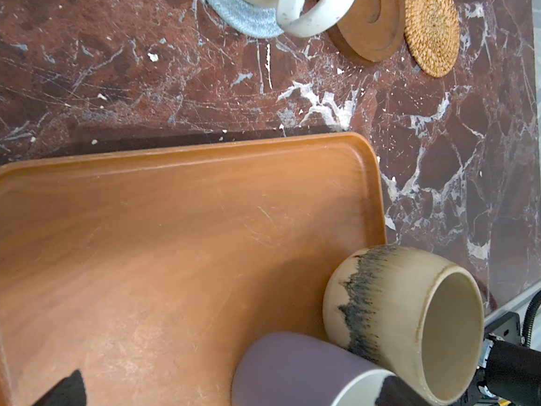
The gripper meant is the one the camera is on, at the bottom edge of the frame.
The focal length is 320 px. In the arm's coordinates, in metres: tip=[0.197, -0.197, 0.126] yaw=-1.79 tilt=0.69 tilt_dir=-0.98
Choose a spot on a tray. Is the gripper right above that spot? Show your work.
Tray: pixel (130, 264)
Going straight down, the gripper lands at: (133, 306)
Gap right in the image ≈ -0.002 m
Gap up in the image ≈ 0.024 m
Image right, in the arm's axes = (cos(yaw), sin(yaw)) = (cos(-1.79), sin(-1.79)) = (-0.217, -0.976)
Image up, in the arm's axes = (-sin(yaw), cos(yaw)) = (0.976, -0.217)
Move = gap right · image right + gap up · image up = -0.002 · (-0.217, -0.976) + 0.024 · (0.976, -0.217) = (0.024, -0.003) m
Target = tip + move = (0.197, -0.197) + (0.024, -0.003) = (0.221, -0.200) m
Length of the move = √(0.024² + (-0.003)²) = 0.024 m
Lined up (within 0.02 m)? 0.024 ≥ 0.02, so no
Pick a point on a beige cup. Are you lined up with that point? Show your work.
Beige cup: pixel (401, 304)
Going straight down, the gripper lands at: (133, 306)
Gap right in the image ≈ 0.144 m
Gap up in the image ≈ 0.000 m
Image right, in the arm's axes = (cos(yaw), sin(yaw)) = (cos(-1.79), sin(-1.79)) = (-0.217, -0.976)
Image up, in the arm's axes = (-sin(yaw), cos(yaw)) = (0.976, -0.217)
Move = gap right · image right + gap up · image up = 0.144 · (-0.217, -0.976) + 0.000 · (0.976, -0.217) = (-0.031, -0.141) m
Target = tip + move = (0.197, -0.197) + (-0.031, -0.141) = (0.166, -0.338) m
Length of the move = √((-0.031)² + (-0.141)²) = 0.144 m
Lined up (within 0.02 m)? 0.144 ≥ 0.02, so no
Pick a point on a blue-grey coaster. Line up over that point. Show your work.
Blue-grey coaster: pixel (249, 18)
Going straight down, the gripper lands at: (133, 306)
Gap right in the image ≈ 0.080 m
Gap up in the image ≈ 0.188 m
Image right, in the arm's axes = (cos(yaw), sin(yaw)) = (cos(-1.79), sin(-1.79)) = (-0.217, -0.976)
Image up, in the arm's axes = (-sin(yaw), cos(yaw)) = (0.976, -0.217)
Move = gap right · image right + gap up · image up = 0.080 · (-0.217, -0.976) + 0.188 · (0.976, -0.217) = (0.166, -0.119) m
Target = tip + move = (0.197, -0.197) + (0.166, -0.119) = (0.363, -0.316) m
Length of the move = √(0.166² + (-0.119)²) = 0.204 m
Already lined up (within 0.02 m)? 0.204 ≥ 0.02, so no
